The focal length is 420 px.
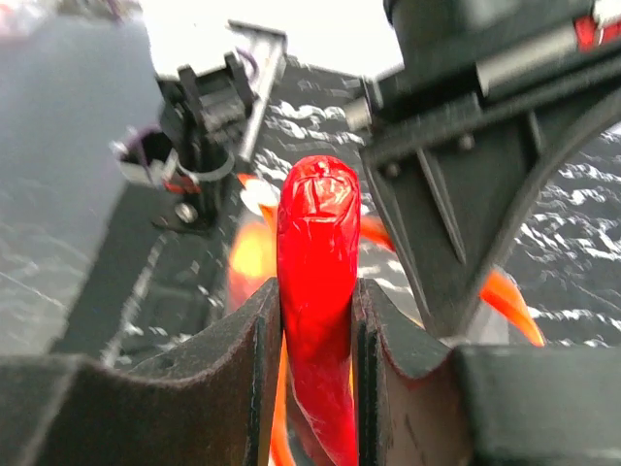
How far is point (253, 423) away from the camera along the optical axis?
8.7 cm

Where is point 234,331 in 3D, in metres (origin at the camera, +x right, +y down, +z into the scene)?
(-0.017, 0.022, 0.094)

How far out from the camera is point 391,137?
0.15 meters

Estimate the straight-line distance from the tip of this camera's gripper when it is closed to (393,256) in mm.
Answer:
352

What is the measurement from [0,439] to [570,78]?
0.493 feet

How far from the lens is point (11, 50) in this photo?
59.6 centimetres

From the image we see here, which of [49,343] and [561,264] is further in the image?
[561,264]

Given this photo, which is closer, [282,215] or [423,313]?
[282,215]

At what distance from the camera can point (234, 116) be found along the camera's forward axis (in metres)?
0.42

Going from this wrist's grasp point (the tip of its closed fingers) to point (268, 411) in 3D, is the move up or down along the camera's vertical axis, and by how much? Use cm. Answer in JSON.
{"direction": "down", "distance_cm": 2.7}

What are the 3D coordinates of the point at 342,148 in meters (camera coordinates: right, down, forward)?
(0.044, -0.116, 0.577)

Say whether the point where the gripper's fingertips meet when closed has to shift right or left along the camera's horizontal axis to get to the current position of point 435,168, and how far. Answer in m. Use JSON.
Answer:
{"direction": "right", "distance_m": 0.044}

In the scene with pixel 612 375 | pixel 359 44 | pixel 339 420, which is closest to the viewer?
pixel 612 375

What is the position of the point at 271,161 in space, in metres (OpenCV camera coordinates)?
(-0.049, -0.092, 0.547)

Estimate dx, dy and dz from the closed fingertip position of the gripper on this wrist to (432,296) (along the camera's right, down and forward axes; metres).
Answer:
(0.047, 0.007, 0.021)

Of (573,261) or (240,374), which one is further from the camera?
(573,261)

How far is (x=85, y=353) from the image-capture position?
1.253ft

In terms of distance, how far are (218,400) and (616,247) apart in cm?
65.6

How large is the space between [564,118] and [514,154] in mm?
19

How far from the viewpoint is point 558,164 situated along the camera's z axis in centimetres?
13.4

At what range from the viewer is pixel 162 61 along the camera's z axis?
0.39m

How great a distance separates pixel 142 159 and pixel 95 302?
0.18 m

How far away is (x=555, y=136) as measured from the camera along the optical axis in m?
0.13

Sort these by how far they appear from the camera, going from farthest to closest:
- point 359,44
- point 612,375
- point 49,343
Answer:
1. point 359,44
2. point 49,343
3. point 612,375

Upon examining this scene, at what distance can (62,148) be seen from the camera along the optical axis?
51.3 centimetres

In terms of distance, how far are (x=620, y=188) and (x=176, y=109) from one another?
650mm

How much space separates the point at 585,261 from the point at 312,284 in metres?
0.54
